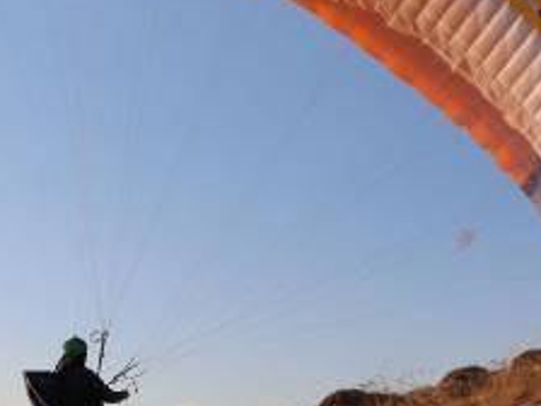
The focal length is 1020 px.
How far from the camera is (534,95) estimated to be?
1212 cm

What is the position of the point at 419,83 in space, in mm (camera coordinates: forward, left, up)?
(13479, -1915, 1573)

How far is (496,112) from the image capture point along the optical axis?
12968 millimetres

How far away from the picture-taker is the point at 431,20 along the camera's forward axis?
1232cm

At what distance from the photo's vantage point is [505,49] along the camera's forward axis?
39.1ft

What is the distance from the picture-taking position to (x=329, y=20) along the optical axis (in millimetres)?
13617

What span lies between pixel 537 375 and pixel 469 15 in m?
5.09

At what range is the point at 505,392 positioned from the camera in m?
12.9

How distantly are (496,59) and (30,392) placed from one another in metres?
6.74

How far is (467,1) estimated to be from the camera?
11.8 metres

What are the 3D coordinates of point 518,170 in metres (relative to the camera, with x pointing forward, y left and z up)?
(13.30, -3.11, 0.43)

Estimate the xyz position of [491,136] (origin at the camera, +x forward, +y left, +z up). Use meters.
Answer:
(13.28, -2.78, 0.86)

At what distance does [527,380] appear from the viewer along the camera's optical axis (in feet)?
45.4

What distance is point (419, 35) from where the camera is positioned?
12.7 meters
